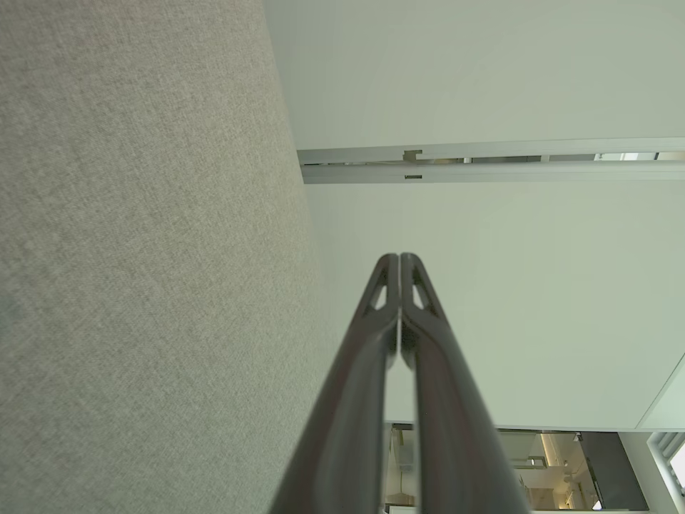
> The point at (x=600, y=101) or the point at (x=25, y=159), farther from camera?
the point at (x=600, y=101)
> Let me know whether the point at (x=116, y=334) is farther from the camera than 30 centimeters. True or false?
false
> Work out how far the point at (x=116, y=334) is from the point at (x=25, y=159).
8.2 centimeters
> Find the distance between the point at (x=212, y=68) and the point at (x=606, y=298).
89.2 centimeters
